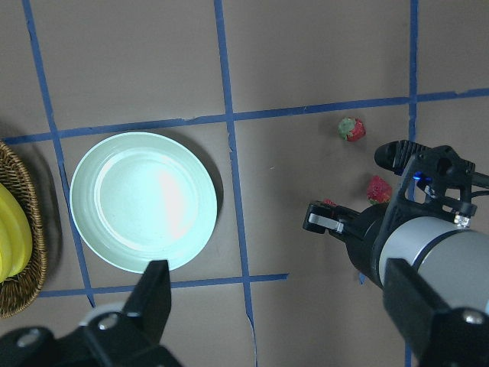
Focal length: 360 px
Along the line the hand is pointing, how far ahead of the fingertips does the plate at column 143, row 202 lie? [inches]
12.9
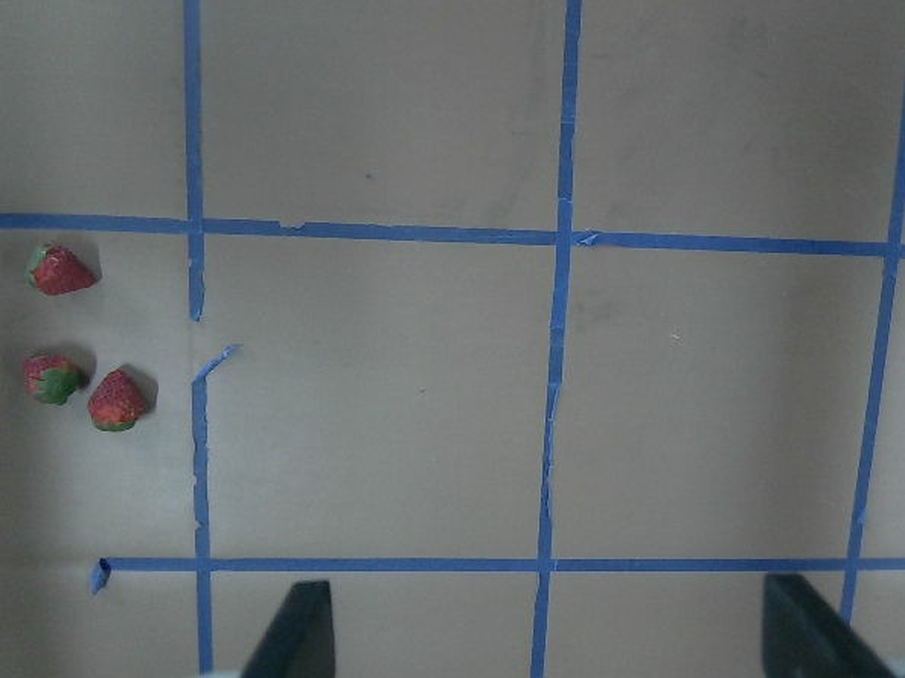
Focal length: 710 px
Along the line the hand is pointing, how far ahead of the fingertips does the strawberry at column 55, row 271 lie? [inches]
11.0
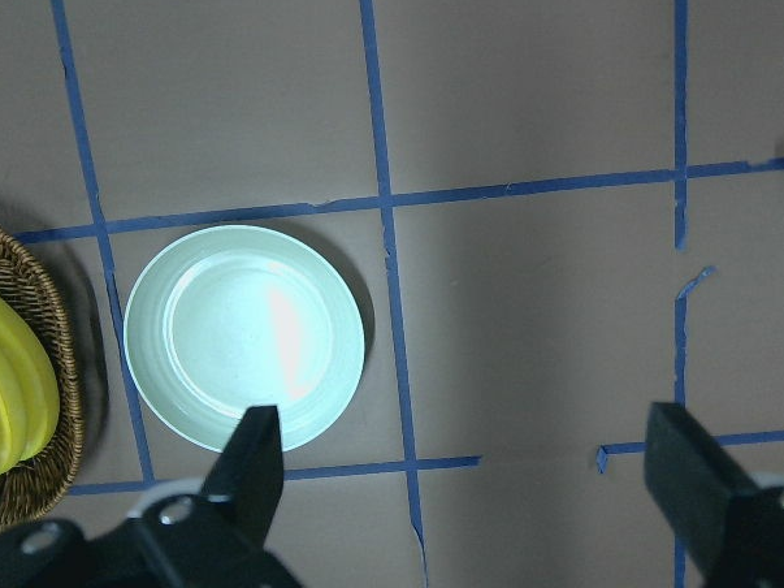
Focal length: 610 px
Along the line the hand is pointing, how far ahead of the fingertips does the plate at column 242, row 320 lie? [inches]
13.4
